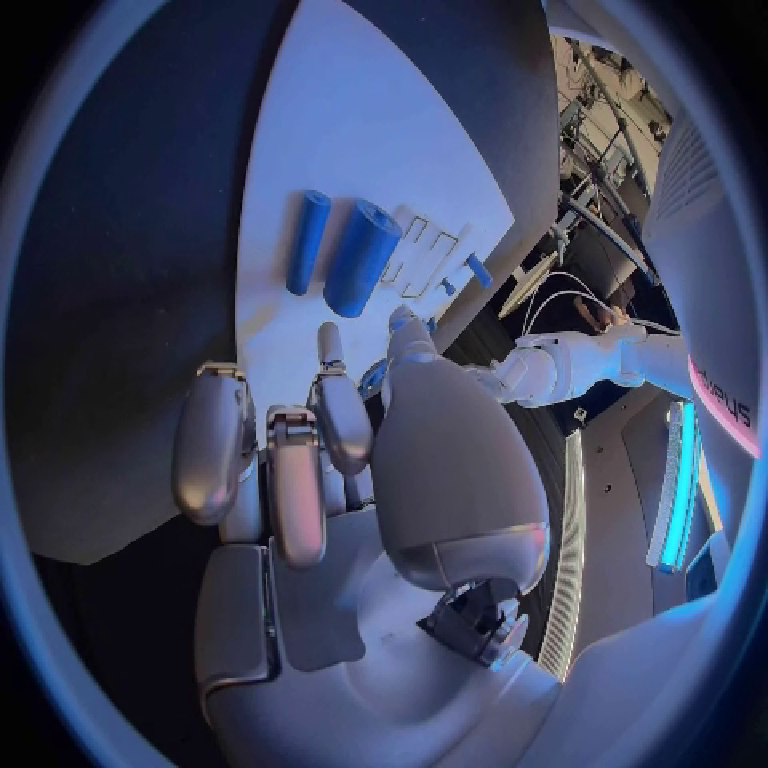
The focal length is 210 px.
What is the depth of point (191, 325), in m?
0.098
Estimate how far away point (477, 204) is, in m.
0.192
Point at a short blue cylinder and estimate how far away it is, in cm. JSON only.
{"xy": [368, 239], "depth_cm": 11.1}
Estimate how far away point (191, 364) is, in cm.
11.4
